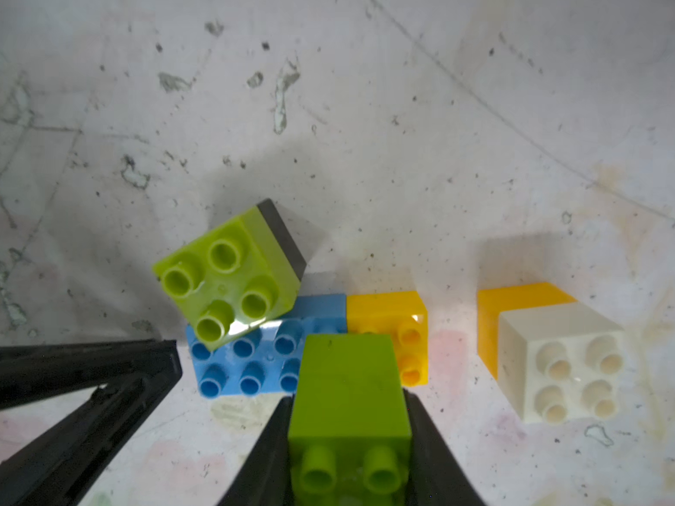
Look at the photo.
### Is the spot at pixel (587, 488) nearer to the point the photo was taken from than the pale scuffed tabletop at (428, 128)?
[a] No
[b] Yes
a

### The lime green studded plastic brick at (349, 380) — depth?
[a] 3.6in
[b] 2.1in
a

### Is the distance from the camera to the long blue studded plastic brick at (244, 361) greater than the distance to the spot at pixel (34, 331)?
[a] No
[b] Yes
a

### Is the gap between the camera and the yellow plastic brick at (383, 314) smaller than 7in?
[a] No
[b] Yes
b

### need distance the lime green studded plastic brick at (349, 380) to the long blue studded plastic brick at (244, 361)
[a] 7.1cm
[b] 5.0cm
b

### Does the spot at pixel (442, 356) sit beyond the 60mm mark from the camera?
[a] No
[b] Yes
b

